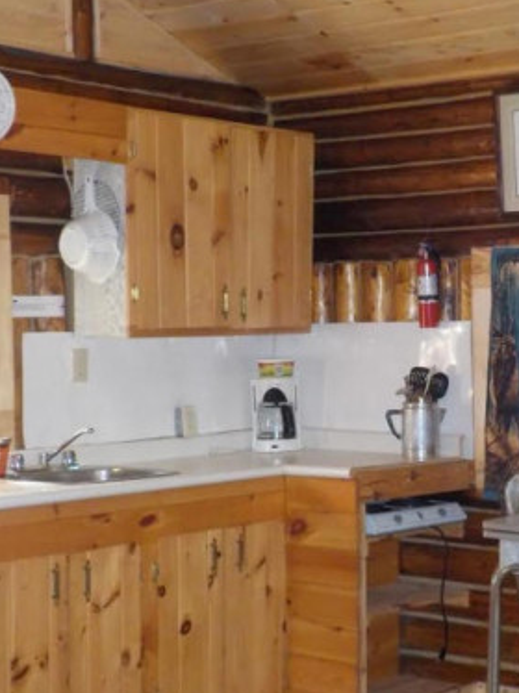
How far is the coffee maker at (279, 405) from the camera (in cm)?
568.8
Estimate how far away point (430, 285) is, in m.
5.500
